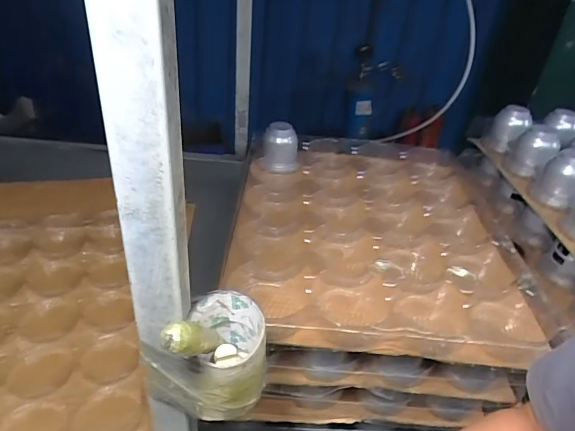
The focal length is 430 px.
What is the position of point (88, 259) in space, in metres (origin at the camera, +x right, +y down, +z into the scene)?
(-0.434, 0.096, 0.944)

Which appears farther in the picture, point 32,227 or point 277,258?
point 32,227

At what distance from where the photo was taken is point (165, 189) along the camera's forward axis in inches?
11.74

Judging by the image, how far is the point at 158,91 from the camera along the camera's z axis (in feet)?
0.853

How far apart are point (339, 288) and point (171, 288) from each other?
31.4 cm

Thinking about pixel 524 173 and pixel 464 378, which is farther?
pixel 524 173

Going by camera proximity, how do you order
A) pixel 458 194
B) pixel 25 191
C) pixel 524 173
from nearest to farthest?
pixel 524 173, pixel 458 194, pixel 25 191

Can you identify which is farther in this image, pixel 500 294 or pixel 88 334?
pixel 88 334

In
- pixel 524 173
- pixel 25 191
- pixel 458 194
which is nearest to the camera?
pixel 524 173

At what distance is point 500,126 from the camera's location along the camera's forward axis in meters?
0.858

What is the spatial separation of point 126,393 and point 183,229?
0.517 m

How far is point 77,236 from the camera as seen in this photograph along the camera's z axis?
984 mm

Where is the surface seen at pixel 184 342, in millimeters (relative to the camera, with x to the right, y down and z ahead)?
(-73, 91, 309)

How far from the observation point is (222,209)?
4.521ft

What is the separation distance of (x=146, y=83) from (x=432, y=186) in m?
0.721

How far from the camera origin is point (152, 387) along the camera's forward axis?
418mm

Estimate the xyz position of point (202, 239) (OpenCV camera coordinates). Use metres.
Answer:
(-0.278, 0.077, 1.406)

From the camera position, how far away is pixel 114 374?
0.757 m

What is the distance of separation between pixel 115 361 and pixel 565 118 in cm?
98.9

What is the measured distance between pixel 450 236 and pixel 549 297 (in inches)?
7.04

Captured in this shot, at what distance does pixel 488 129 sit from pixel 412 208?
0.912 feet

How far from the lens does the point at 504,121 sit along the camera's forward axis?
2.808 ft

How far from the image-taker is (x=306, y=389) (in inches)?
23.32
